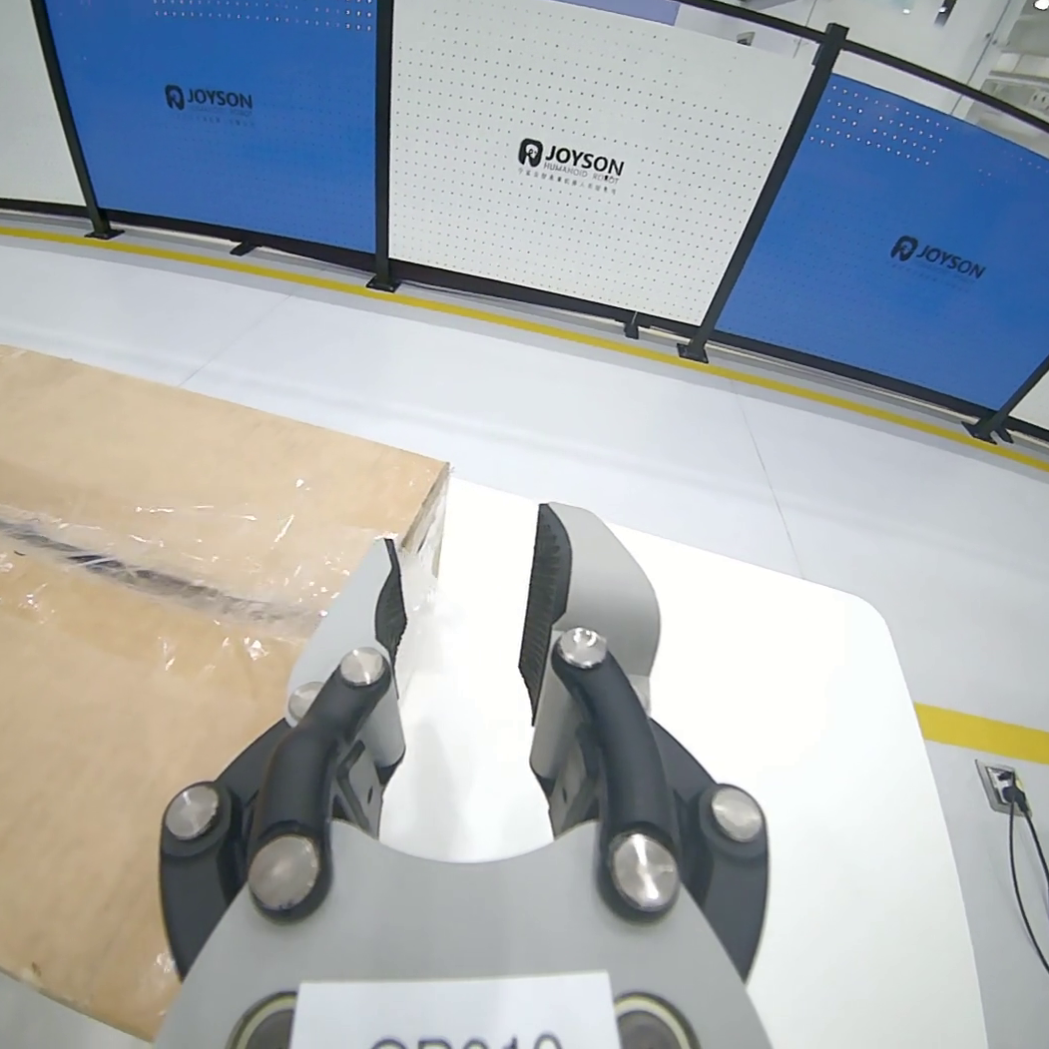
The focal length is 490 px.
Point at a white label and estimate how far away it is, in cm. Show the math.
Pixel: (525, 1010)
Edge pixels: (295, 1010), (613, 1010)
Size in pixels = 613 - 295 = 318 px
Real size ≈ 3.4 cm
Distance = focal length × real size / size in pixels = 490 × 3.4 / 318 = 5.2 cm
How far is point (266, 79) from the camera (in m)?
1.62
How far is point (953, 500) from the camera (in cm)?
166.9
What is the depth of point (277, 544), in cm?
21.9
